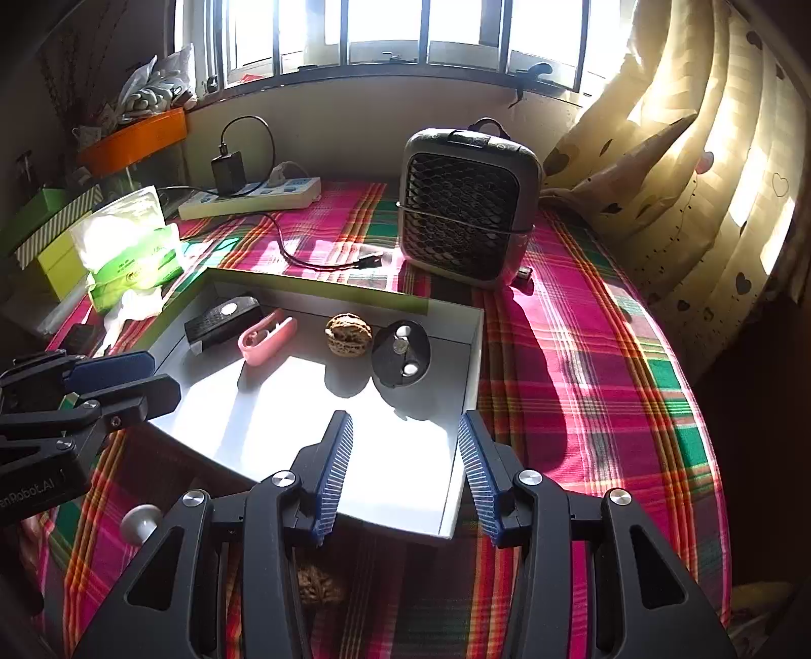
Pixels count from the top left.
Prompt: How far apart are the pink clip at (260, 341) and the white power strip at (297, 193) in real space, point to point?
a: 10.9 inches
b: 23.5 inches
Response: a

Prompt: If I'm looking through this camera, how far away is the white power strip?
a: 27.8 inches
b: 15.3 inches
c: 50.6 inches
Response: b

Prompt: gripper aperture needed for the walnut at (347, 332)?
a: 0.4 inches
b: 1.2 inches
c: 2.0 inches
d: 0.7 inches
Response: b

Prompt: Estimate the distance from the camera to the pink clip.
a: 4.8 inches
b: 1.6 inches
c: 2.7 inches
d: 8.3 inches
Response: d

